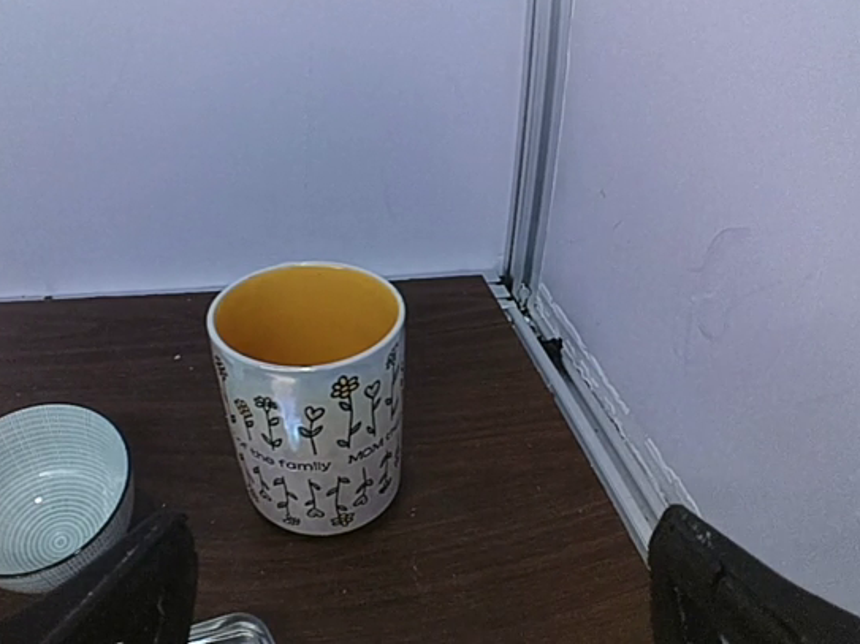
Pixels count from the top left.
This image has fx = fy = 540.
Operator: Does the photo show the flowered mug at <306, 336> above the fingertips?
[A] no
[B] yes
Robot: B
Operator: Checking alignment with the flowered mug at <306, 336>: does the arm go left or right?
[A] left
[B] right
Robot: A
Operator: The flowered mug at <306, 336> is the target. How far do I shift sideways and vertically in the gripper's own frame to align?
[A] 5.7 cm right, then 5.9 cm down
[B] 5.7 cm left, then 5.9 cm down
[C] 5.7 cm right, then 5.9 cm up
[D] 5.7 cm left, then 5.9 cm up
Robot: B
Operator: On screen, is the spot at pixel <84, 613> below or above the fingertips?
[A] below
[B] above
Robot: A
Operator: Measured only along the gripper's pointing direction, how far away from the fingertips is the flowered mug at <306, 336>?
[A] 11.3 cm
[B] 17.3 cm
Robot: B
